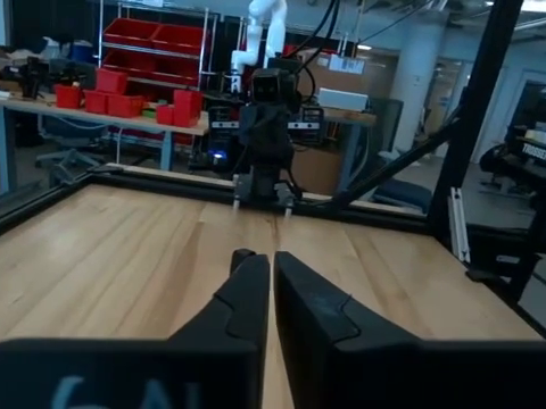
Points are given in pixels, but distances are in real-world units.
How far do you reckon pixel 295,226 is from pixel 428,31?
175.1 inches.
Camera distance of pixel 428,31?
169.3 inches.
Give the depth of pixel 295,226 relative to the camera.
27.9 inches.
